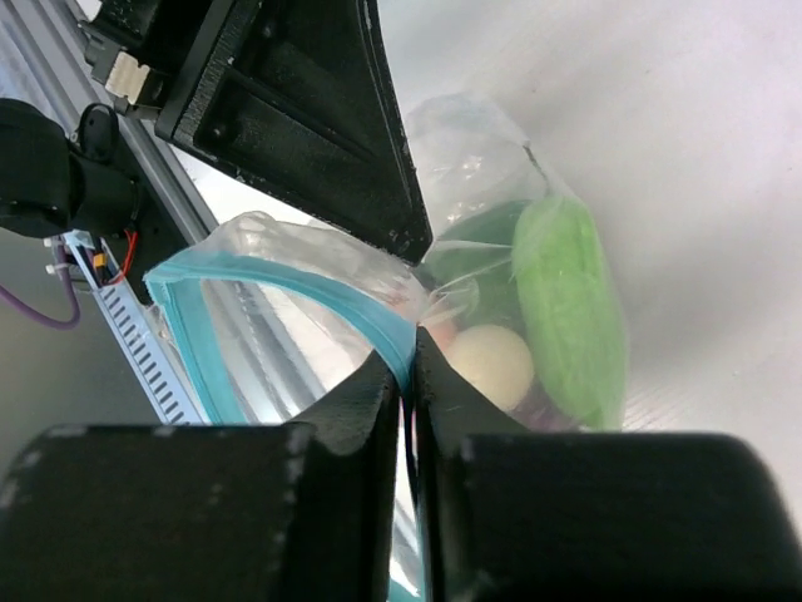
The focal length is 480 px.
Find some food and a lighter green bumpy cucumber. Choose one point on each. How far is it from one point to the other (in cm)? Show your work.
Food: pixel (489, 356), depth ≈ 31.6 cm
Lighter green bumpy cucumber: pixel (567, 294), depth ≈ 31.3 cm
Difference across the image ≈ 6.5 cm
Depth difference = 31.6 - 31.3 = 0.3 cm
Distance = √(difference across the image² + depth difference²) = √(6.5² + 0.3²) = 6.5 cm
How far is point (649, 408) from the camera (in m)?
0.309
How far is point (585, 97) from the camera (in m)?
0.332
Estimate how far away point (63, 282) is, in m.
0.492
